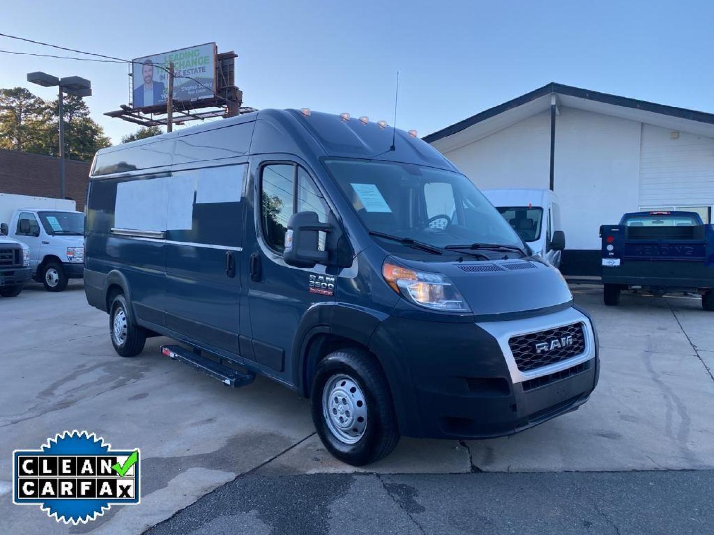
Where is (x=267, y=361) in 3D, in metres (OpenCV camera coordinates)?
(-0.76, 0.81, 4.59)

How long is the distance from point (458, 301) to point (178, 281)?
3.42 m

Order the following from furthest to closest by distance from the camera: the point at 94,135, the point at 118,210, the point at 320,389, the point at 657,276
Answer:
the point at 94,135, the point at 657,276, the point at 118,210, the point at 320,389

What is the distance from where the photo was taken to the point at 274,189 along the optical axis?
4547mm

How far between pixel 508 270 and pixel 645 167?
46.7ft

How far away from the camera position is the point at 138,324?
670cm

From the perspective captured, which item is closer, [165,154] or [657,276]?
[165,154]

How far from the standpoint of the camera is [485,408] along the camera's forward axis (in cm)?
334

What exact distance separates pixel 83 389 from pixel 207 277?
199cm

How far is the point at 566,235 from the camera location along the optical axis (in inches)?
652

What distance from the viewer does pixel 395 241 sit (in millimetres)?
3816

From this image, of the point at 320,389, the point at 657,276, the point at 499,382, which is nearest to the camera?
the point at 499,382

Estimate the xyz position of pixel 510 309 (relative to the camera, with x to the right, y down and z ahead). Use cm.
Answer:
(103, 28, 357)

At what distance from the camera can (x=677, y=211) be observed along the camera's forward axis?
11172 mm

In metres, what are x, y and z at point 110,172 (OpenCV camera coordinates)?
(-3.38, -1.31, 7.35)

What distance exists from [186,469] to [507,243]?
3.09m

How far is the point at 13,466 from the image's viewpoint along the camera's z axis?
154 inches

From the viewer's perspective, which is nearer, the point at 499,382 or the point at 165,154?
the point at 499,382

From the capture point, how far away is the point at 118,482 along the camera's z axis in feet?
11.9

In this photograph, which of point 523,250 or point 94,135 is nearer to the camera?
point 523,250

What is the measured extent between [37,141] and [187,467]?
50.8 metres

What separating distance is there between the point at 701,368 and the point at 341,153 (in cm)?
534

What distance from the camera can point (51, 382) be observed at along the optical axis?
6.03 meters
